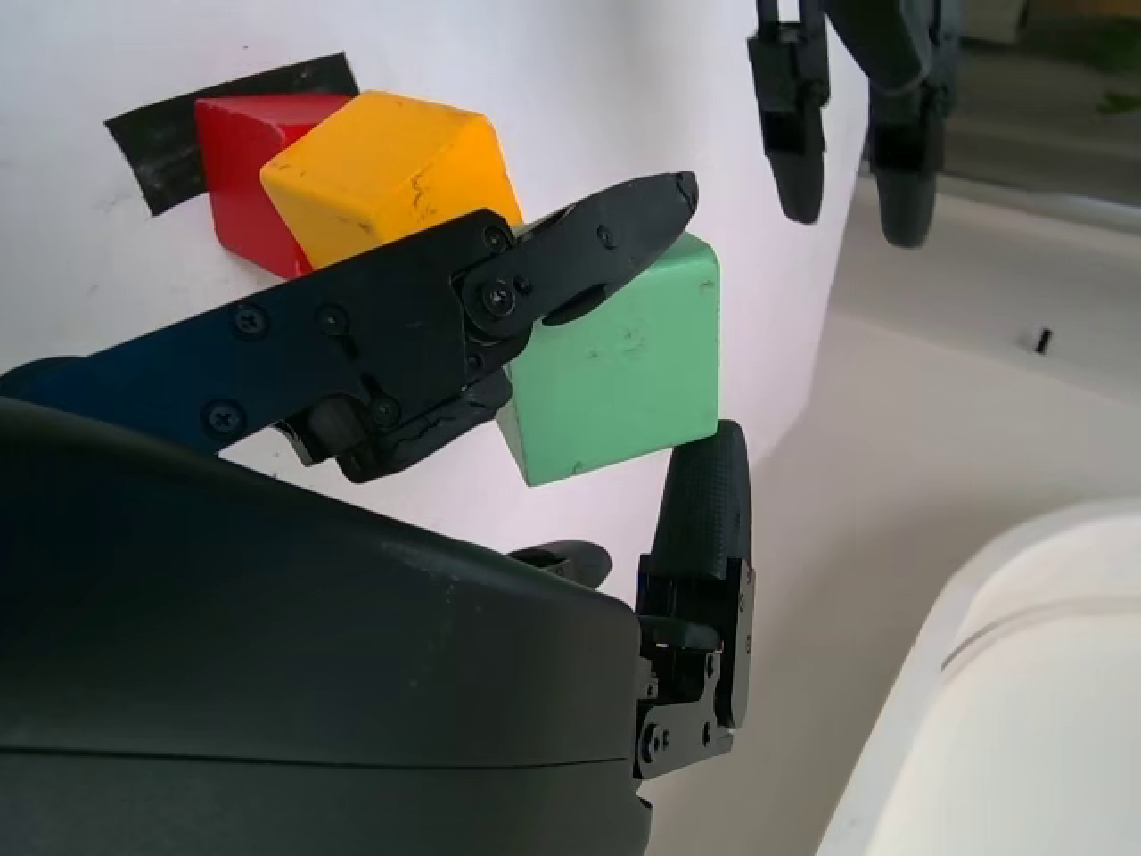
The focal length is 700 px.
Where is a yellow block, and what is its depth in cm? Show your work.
Pixel: (389, 168)
Opposite edges: (270, 195), (498, 145)
Apparent size = √((498 - 270)² + (195 - 145)²) = 233 px
True size ≈ 6.0 cm
Distance = focal length × true size / apparent size = 700 × 6.0 / 233 = 18.0 cm
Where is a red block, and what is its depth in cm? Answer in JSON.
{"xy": [243, 132], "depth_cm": 19.8}
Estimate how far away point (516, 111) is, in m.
0.32
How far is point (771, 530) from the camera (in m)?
0.86
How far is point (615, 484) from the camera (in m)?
0.53
